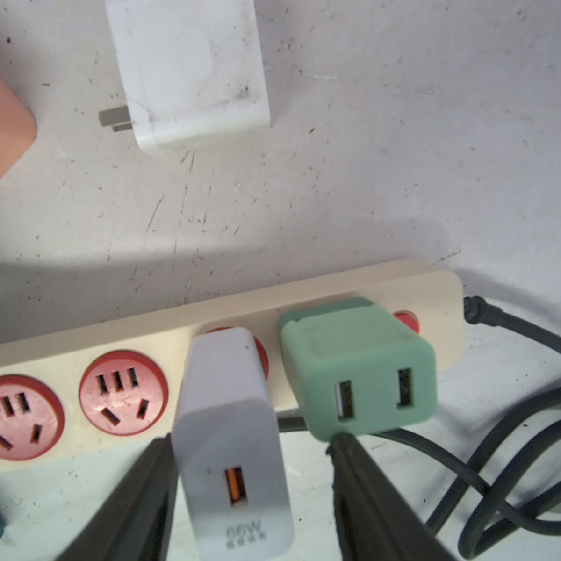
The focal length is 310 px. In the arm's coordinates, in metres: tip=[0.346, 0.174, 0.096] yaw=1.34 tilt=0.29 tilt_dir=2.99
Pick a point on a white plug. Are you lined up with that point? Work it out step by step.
White plug: at (232, 388)
Spot straight below the gripper: (251, 453)
Gap right in the image ≈ -0.006 m
Gap up in the image ≈ 0.020 m
Image right, in the arm's axes = (cos(yaw), sin(yaw)) = (cos(1.34), sin(1.34)) = (0.229, 0.973)
Image up, in the arm's axes = (-sin(yaw), cos(yaw)) = (-0.973, 0.229)
Move = gap right × image right + gap up × image up = -0.006 × (0.229, 0.973) + 0.020 × (-0.973, 0.229) = (-0.021, -0.001) m
New position = tip + move = (0.346, 0.174) + (-0.021, -0.001) = (0.325, 0.173) m
Length of the move = √((-0.021)² + (-0.001)²) = 0.021 m
Lined up (within 0.02 m)? 0.021 ≥ 0.02, so no
